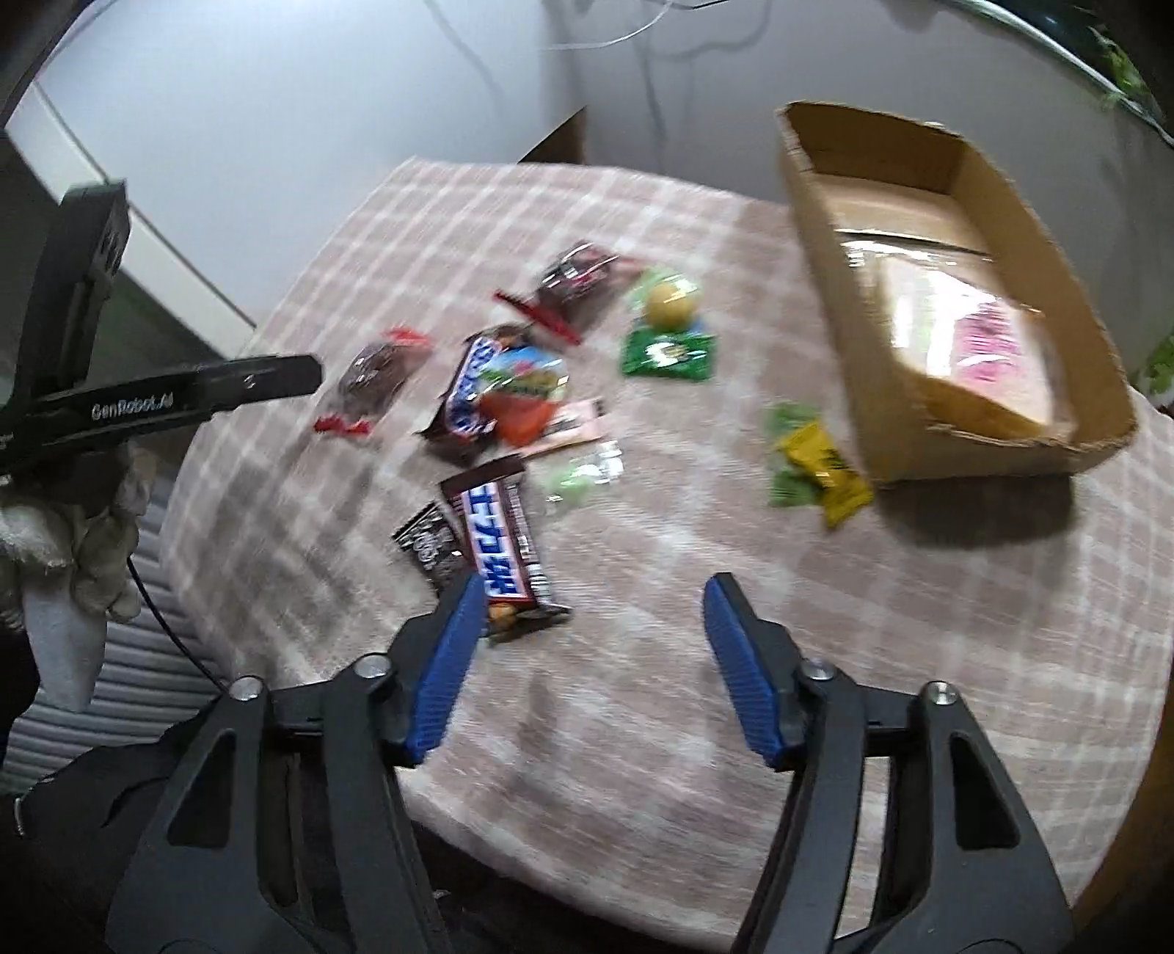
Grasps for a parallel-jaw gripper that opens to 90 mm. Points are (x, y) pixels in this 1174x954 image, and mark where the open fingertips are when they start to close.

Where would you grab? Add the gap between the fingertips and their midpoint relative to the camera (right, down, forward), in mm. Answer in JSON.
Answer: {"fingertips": [[489, 324], [641, 274]], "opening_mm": 90, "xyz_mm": [-14, -92, 240]}

